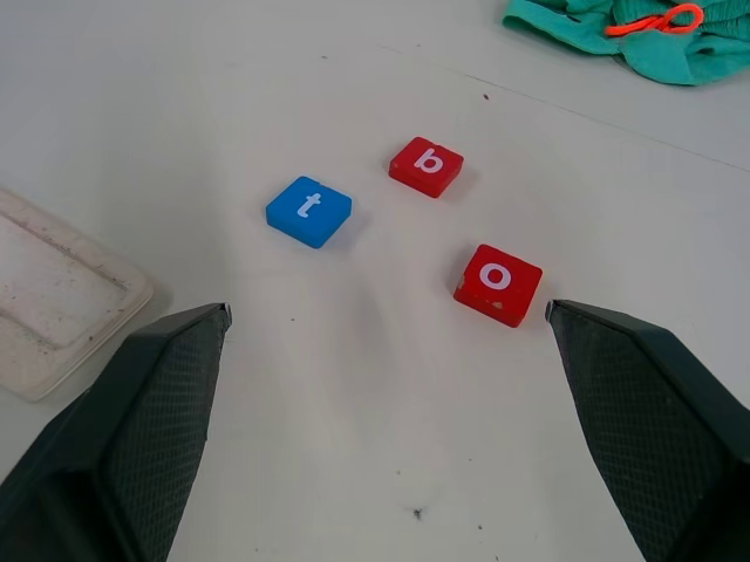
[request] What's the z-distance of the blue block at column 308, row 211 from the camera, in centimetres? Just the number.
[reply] 22.6
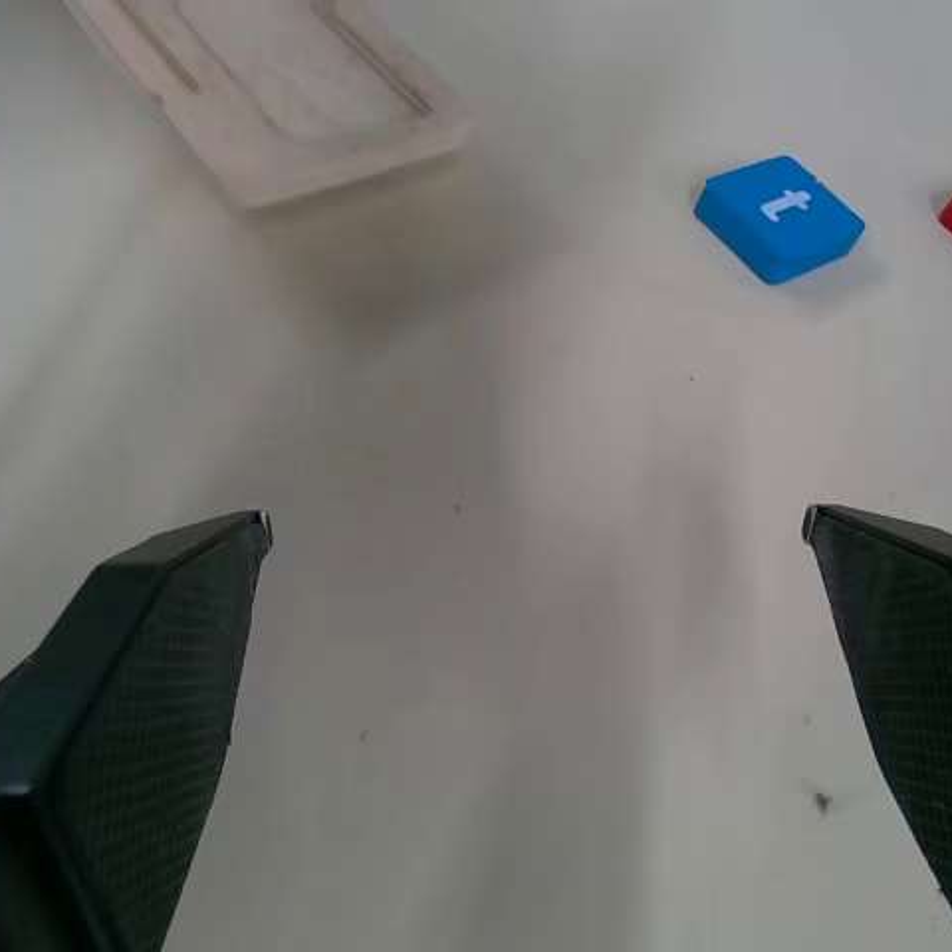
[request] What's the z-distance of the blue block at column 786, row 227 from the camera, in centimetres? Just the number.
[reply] 19.7
